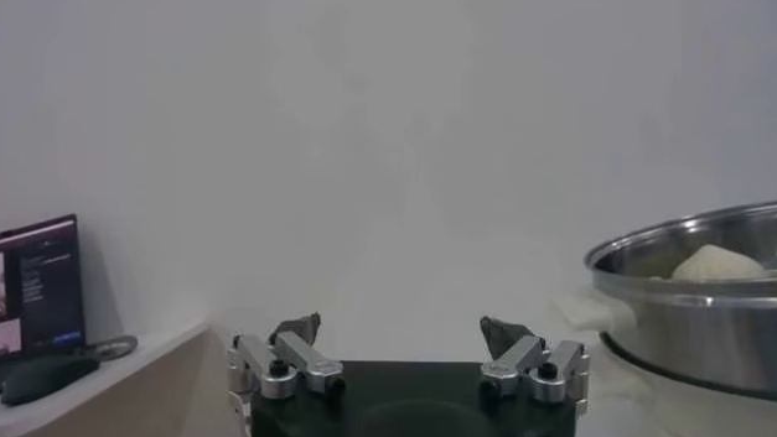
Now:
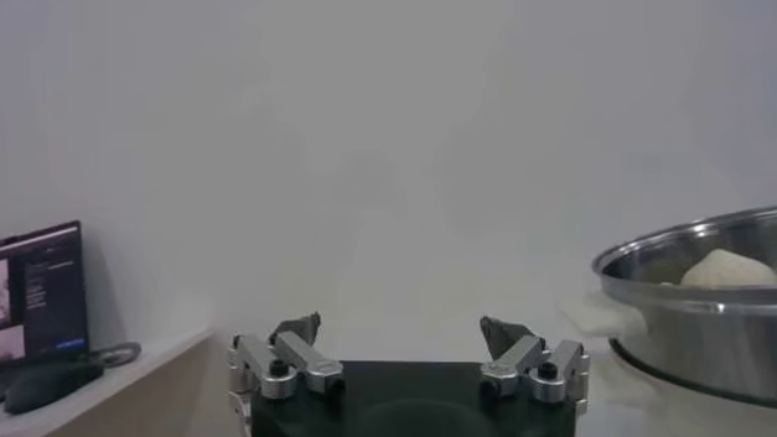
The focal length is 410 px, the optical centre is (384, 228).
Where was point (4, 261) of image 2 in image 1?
[0, 255]
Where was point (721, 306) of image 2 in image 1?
[709, 299]
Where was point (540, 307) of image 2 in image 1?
[535, 302]
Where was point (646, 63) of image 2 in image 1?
[642, 60]
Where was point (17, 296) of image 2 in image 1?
[14, 290]
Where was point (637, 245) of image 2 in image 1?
[629, 241]
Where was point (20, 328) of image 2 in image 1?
[16, 322]
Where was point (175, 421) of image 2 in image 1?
[171, 415]
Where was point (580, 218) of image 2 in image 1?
[575, 214]
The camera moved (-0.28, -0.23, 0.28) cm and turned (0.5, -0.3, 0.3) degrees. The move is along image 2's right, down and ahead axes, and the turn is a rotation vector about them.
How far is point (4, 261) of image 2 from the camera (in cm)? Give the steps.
Same point in image 1: (0, 255)
Lens distortion: small
With the camera's turn undone = (0, 255) rotated by (-0.5, 0.3, -0.3) degrees = (4, 260)
Disparity in y = 260 - 261 = -1 px, too small to triangulate
Depth ≈ 84.7 cm
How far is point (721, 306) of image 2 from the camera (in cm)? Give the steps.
Same point in image 1: (709, 299)
Lens distortion: small
With the camera's turn undone = (709, 299) rotated by (-0.5, 0.3, -0.3) degrees = (713, 301)
Disparity in x = 713 - 721 = -8 px, too small to triangulate
Depth ≈ 24.5 cm
